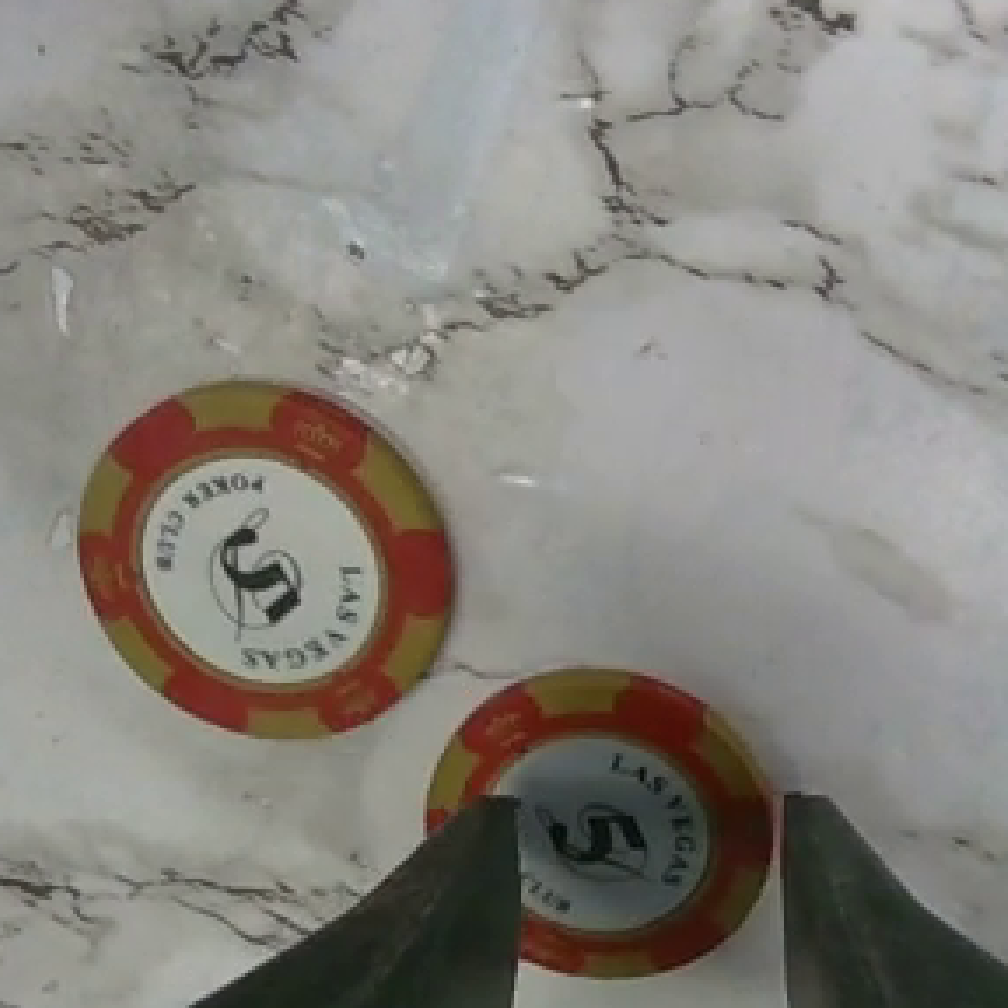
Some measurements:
* **camera depth of the red-and-yellow poker chip at (264, 544):** 5.8 inches
* **the red-and-yellow poker chip at (264, 544) breadth:** 1.6 inches
